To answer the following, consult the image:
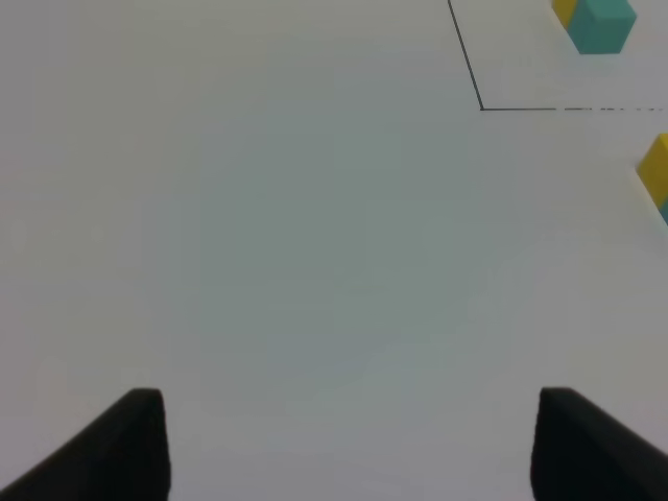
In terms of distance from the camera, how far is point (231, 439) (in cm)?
30.0

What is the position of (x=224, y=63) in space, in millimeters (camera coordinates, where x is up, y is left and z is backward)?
(145, 87, -483)

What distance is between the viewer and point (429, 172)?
423 millimetres

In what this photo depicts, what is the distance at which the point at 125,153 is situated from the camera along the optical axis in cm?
41.7

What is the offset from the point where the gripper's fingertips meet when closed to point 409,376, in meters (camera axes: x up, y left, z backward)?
(-0.033, -0.033, -0.204)

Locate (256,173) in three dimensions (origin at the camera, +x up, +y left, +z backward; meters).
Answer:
(0.053, 0.055, -0.413)

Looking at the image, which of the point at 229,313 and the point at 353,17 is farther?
the point at 353,17

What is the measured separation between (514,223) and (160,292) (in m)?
0.217

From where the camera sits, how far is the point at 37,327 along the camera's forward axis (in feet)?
1.091

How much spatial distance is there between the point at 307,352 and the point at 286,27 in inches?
11.77

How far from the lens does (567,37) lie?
0.528 meters

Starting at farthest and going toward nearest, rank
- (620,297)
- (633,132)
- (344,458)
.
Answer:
(633,132)
(620,297)
(344,458)

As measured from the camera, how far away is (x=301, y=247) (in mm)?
376

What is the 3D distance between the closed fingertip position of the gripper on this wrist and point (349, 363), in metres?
0.208

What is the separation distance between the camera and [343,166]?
421 millimetres

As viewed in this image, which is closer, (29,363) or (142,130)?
(29,363)

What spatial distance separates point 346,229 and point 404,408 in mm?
120

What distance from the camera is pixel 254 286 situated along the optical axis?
35.7cm

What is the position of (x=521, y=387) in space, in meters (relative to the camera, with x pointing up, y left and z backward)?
(-0.068, -0.093, -0.327)

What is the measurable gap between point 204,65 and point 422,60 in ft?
0.554

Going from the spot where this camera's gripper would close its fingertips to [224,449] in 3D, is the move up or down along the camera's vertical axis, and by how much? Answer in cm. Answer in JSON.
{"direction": "down", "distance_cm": 6.0}

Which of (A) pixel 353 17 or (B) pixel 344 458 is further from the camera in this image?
(A) pixel 353 17

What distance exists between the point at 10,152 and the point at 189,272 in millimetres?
155

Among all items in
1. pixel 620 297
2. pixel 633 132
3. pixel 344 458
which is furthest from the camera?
pixel 633 132

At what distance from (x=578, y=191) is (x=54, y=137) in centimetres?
34.7

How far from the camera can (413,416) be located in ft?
1.029

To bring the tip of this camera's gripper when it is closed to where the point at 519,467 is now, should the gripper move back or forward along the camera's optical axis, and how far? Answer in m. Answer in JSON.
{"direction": "back", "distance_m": 0.027}
